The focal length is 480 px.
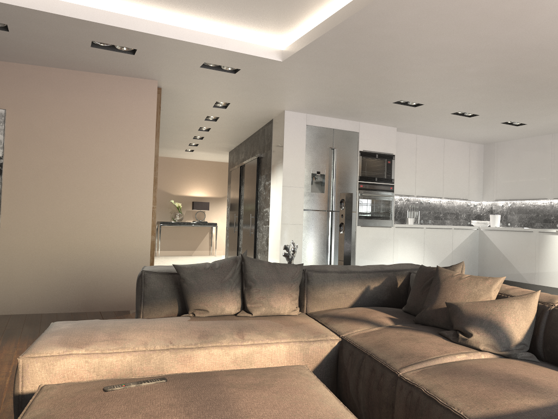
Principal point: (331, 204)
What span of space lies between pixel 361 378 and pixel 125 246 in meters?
3.64

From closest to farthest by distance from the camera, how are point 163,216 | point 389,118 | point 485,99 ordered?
point 485,99 → point 389,118 → point 163,216

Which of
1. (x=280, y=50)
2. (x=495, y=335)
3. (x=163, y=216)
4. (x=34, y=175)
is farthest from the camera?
(x=163, y=216)

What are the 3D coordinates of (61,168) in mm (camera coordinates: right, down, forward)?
(-2773, -373, 4916)

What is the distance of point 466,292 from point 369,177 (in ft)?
15.1

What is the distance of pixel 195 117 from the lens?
717 cm

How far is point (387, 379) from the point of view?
6.92 ft

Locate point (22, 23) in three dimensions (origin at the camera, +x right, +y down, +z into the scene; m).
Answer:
(-2.44, -1.43, 3.78)

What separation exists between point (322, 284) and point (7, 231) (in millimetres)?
3437

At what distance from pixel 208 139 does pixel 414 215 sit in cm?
415

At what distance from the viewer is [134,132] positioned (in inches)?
204

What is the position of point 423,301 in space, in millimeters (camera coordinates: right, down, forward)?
(577, 614, 3030)

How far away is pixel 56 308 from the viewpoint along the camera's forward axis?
16.0ft

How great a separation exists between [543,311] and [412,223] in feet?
18.4

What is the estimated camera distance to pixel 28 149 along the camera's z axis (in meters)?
4.82

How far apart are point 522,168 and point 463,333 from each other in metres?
6.29

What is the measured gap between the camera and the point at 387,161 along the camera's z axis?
24.2 ft

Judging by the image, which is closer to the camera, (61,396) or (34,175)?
(61,396)

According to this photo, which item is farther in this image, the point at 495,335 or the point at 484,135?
the point at 484,135

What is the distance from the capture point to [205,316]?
2.88 m

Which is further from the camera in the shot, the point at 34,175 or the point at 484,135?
the point at 484,135

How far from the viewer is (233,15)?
3948 millimetres

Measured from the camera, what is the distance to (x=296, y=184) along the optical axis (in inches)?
259
